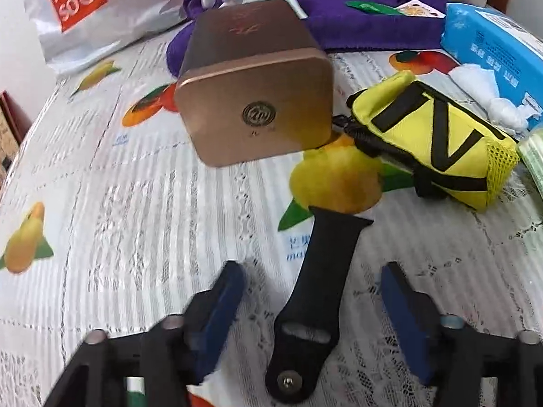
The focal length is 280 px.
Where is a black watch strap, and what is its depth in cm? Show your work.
Pixel: (323, 290)
Opposite edges: (287, 300), (339, 315)
Apparent span = sqrt((339 - 287)**2 + (315 - 300)**2) = 54 px
Real span ~ 2.3 cm
Depth = focal length * real span / apparent span = 280 * 2.3 / 54 = 11.9 cm
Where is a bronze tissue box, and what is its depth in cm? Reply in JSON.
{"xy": [257, 88], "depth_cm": 12.7}
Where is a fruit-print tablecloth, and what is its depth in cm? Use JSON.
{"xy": [133, 221], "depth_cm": 13.9}
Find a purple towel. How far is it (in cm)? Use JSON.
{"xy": [362, 20], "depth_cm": 21.8}
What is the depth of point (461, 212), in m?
0.140
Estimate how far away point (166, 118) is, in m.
0.193
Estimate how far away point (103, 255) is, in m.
0.126
